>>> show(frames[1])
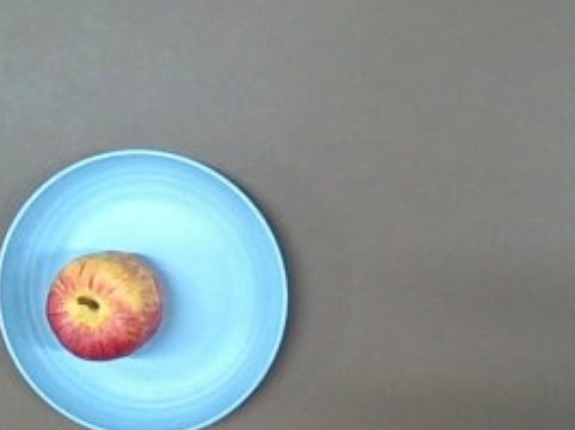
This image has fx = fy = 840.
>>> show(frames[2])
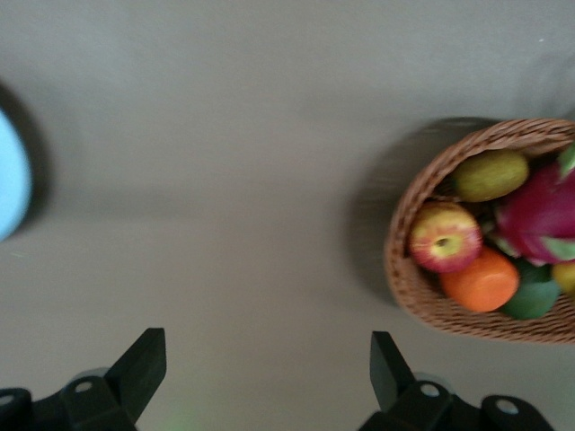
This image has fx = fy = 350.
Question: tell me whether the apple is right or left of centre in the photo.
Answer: right

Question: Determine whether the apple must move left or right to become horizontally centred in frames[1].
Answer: right

